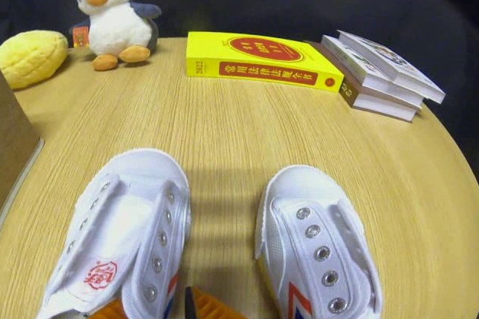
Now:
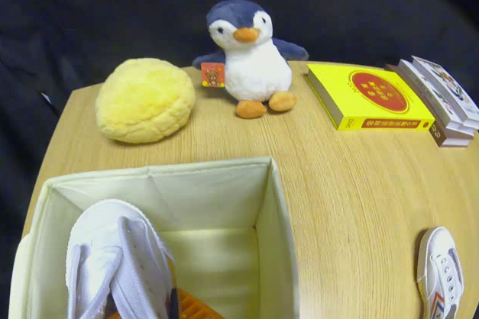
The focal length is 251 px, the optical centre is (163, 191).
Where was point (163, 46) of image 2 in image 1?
hidden
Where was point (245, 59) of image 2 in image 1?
[99, 20]
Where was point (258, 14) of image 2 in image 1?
out of view
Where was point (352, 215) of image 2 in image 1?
[151, 139]
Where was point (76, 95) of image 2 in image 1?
hidden
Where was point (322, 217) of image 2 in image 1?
[110, 138]
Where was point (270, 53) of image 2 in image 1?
[124, 14]
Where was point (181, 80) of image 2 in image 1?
[47, 39]
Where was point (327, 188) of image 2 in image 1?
[133, 116]
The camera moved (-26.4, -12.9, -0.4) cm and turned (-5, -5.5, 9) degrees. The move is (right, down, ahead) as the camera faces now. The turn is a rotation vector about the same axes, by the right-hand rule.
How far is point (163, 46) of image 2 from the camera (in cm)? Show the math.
Match in image 1: hidden, so can't triangulate
Depth ≈ 58.3 cm
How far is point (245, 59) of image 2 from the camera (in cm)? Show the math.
Match in image 1: (99, 20)
Lens distortion: too large to triangulate
Depth ≈ 32.2 cm
